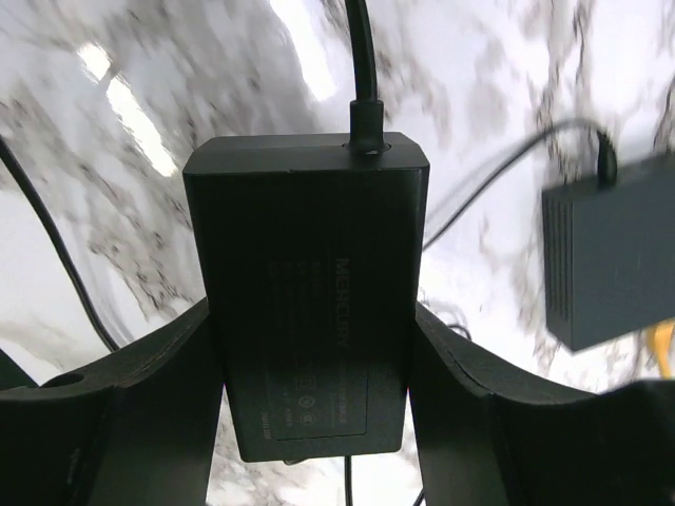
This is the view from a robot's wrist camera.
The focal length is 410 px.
Depth ordering question: point (x=37, y=348) in front of point (x=335, y=45) relative to the camera?
1. Yes 2. No
2. No
Depth ordering question: point (x=73, y=229) in front of point (x=331, y=382) relative to the camera?
1. No 2. Yes
1. No
Depth ordering question: point (x=93, y=55) in front of point (x=407, y=289) relative to the camera?
1. No 2. Yes
1. No
Check whether the distance from the camera to point (x=226, y=364) is below 6.4 inches.
1. Yes 2. No
1. Yes
